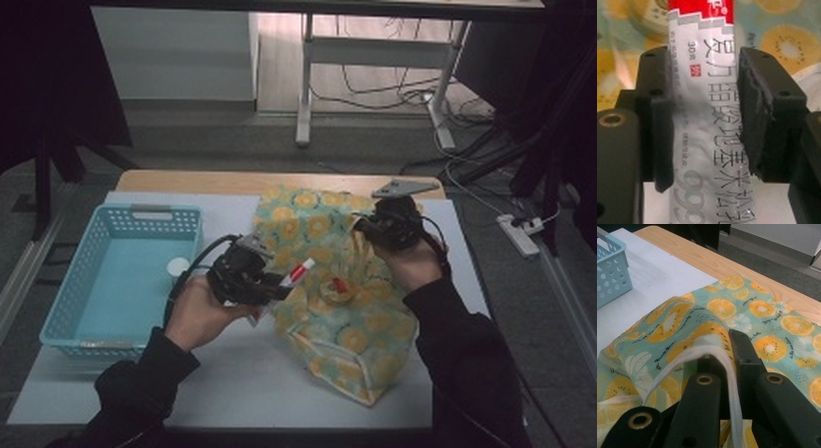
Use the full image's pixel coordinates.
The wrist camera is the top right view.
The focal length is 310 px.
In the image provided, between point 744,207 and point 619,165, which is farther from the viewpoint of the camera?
point 744,207

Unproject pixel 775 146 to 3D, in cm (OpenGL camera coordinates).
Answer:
(1.8, -1.0, -9.0)

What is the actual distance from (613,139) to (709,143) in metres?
0.039

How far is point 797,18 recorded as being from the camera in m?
0.265

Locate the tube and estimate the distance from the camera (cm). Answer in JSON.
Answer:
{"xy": [703, 110], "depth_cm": 10.5}

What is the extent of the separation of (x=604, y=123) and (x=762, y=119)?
0.142 feet

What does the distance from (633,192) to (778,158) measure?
0.047 metres

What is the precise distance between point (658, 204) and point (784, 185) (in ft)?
0.290

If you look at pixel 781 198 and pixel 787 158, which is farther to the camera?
pixel 781 198

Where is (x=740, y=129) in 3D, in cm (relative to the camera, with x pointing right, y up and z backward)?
(1.0, -0.6, -10.5)

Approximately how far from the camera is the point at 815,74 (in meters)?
0.258

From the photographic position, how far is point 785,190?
225 mm

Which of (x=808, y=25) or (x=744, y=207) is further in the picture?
(x=808, y=25)

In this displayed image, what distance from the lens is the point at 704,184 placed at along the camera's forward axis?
4.05 inches

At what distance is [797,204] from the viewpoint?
0.087 metres

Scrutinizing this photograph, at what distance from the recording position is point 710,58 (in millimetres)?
106

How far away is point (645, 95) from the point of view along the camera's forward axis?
8.6cm

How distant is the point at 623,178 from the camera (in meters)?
0.061
